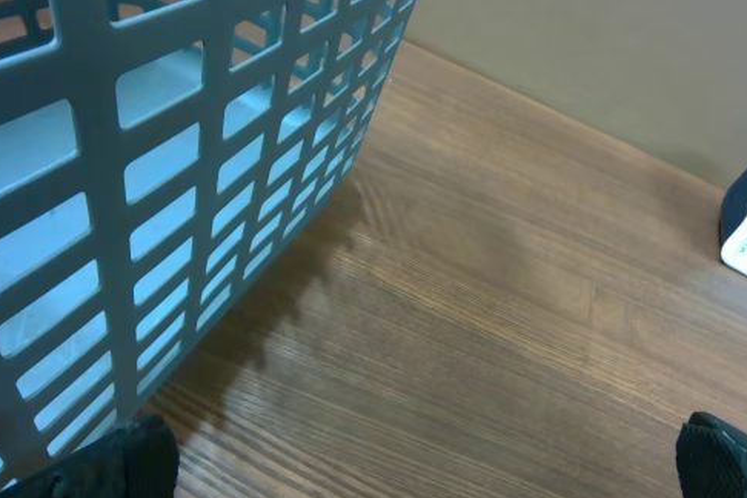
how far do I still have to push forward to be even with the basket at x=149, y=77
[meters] The basket at x=149, y=77: 0.334 m.
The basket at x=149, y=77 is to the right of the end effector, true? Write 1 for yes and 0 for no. 0
